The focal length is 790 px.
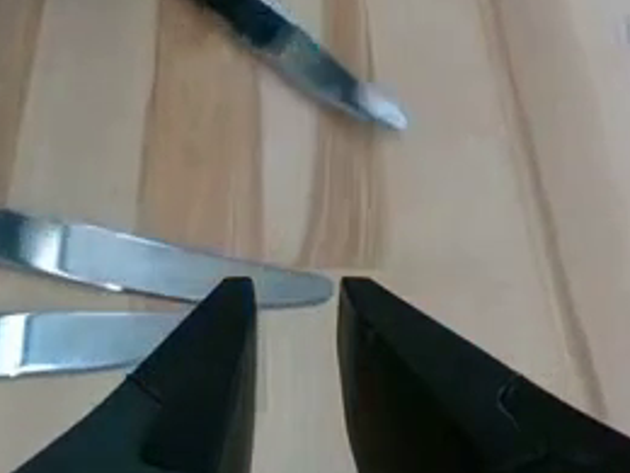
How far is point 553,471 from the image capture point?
0.064 meters

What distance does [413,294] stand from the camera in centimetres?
26.5

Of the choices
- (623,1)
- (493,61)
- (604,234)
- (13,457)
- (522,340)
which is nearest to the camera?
(13,457)

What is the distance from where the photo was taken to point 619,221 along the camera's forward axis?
0.952 feet

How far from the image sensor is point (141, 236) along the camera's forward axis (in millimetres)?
261

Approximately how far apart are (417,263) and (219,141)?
8.2cm

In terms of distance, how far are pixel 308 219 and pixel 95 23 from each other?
11.8cm

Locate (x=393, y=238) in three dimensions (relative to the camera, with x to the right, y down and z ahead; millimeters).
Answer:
(26, 0, 274)

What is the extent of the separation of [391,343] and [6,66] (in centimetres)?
24.6

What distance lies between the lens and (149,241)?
0.259 meters

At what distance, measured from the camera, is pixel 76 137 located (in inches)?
10.85

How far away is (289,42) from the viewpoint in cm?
30.7

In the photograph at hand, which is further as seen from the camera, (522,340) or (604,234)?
(604,234)

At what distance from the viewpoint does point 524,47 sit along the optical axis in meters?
0.325

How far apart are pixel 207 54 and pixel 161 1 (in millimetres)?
34

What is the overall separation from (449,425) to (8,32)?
0.900ft

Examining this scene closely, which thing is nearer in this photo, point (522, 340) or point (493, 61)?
point (522, 340)

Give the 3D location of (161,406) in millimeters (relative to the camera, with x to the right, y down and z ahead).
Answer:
(-14, 15, 70)

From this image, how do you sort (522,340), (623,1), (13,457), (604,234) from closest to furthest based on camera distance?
(13,457) → (522,340) → (604,234) → (623,1)

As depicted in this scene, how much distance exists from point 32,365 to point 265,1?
0.564 ft

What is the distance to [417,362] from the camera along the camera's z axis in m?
0.083

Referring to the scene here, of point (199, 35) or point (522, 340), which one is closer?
point (522, 340)

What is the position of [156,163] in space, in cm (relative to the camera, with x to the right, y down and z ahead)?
(-5.6, -2.6, 27.5)
